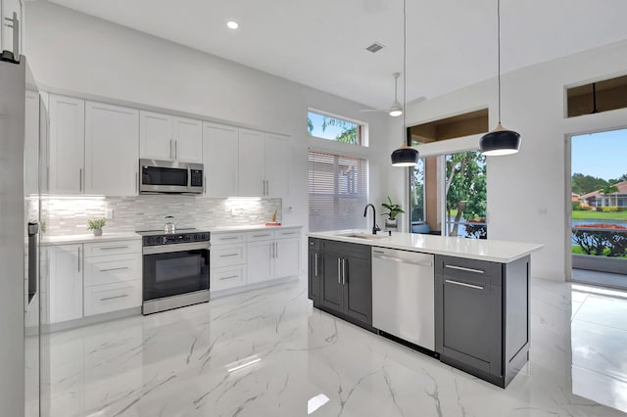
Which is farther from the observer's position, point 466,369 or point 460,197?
point 460,197

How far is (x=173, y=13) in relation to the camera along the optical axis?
3.59 metres

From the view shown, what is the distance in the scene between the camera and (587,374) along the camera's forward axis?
2285 millimetres

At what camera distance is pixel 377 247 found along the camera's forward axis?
2.93 m

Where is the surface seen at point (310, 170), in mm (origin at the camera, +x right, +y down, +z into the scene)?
(-69, -758, 5988)

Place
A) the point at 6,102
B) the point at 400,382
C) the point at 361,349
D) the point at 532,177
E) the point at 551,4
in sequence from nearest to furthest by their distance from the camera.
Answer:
the point at 6,102
the point at 400,382
the point at 361,349
the point at 551,4
the point at 532,177

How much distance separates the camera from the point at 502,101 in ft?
18.2

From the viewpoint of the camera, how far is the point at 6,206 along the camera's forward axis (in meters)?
1.09

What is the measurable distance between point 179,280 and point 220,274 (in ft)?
1.80

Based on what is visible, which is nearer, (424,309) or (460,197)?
(424,309)

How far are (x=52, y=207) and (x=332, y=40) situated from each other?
13.5 ft

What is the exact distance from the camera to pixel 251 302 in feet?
13.1

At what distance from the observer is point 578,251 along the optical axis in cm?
500

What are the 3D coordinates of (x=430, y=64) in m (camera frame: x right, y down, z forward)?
(1.94, -2.39, 4.93)

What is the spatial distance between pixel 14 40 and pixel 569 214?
6.61 metres

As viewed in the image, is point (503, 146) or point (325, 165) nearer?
point (503, 146)

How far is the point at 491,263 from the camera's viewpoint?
2125 millimetres

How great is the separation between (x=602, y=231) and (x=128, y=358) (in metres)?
6.65

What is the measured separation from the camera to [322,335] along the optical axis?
3.00 meters

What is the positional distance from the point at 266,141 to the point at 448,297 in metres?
3.73

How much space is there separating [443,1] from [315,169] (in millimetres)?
3423

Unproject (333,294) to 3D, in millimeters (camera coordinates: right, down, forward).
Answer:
(233, 993, 3451)

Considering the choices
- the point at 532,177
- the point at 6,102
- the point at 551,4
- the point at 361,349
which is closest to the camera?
the point at 6,102
